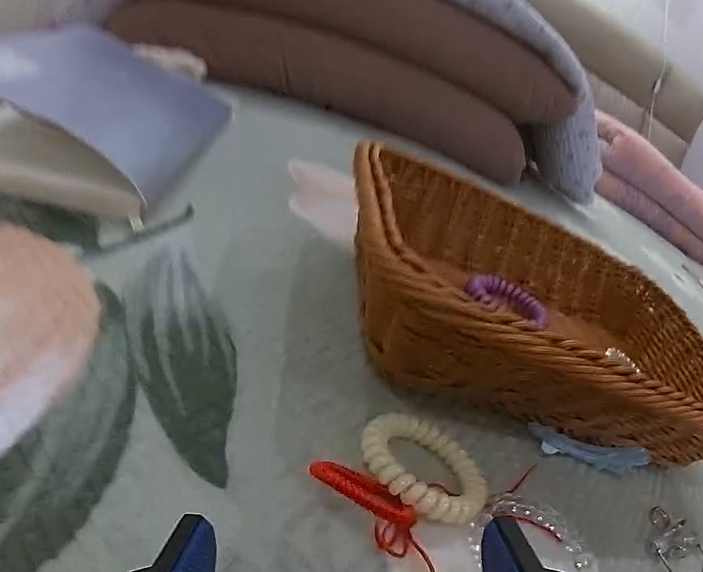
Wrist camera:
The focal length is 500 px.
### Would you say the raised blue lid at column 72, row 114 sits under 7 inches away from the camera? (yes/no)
no

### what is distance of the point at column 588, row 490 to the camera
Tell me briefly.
I'd say 8.7 inches.

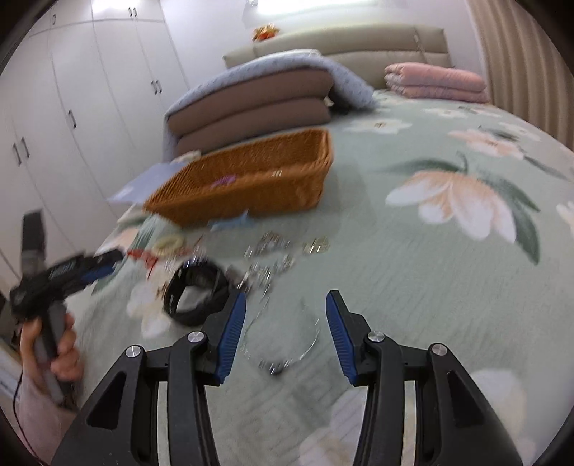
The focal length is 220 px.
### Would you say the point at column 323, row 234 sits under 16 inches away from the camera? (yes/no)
yes

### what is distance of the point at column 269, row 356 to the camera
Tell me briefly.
I'd say 5.7 inches.

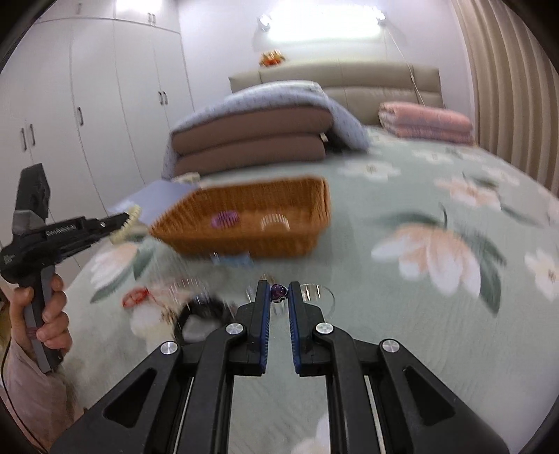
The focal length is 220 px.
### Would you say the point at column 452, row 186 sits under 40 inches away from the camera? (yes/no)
yes

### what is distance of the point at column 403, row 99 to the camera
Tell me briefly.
I'd say 51.7 inches.

